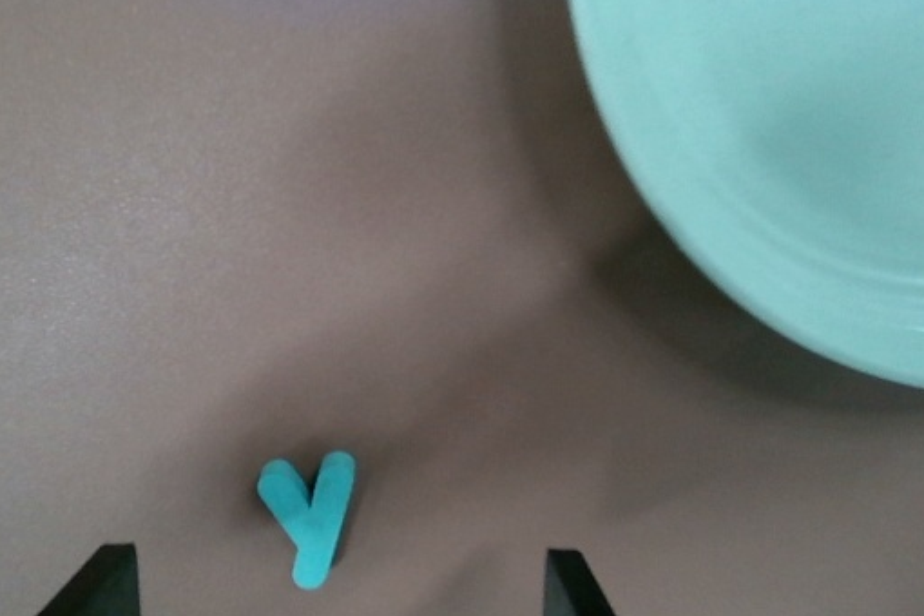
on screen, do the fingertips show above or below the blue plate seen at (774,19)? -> Below.
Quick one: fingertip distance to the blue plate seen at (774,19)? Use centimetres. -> About 15.5 centimetres.
